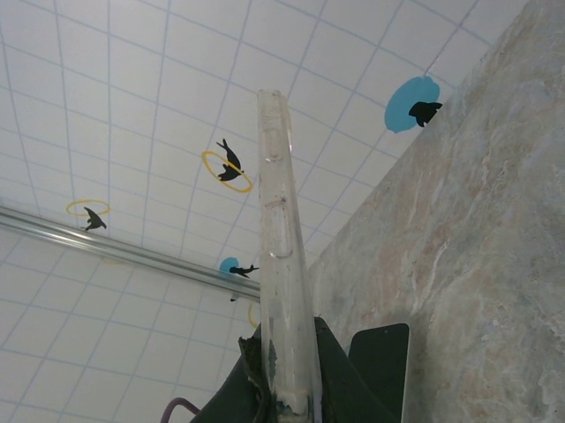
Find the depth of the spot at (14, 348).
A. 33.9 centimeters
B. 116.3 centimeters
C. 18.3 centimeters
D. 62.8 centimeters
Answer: D
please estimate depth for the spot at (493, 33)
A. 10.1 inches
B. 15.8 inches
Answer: B
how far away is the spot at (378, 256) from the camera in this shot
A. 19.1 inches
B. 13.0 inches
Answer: A
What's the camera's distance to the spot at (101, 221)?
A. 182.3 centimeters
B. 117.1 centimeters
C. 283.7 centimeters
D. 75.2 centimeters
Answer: D
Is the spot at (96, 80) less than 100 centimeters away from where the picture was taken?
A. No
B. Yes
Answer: B
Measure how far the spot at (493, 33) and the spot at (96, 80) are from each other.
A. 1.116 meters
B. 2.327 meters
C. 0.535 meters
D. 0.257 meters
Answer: C
